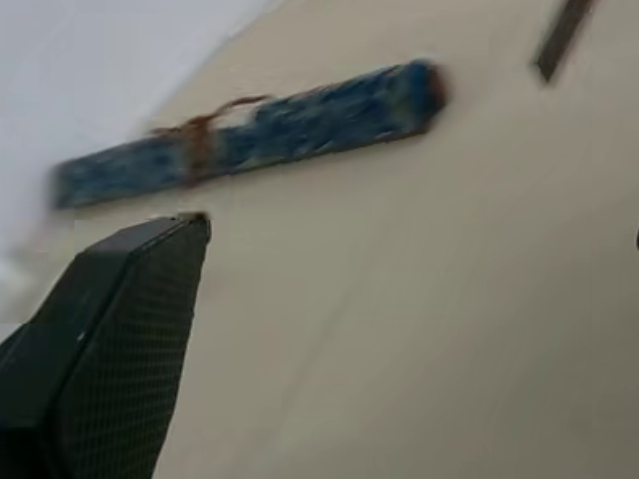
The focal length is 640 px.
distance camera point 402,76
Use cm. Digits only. 41.5
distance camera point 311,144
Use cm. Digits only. 46.7
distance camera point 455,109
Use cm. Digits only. 41.6
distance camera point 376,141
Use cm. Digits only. 43.7
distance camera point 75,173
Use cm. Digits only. 62.6
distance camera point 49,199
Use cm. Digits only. 61.8
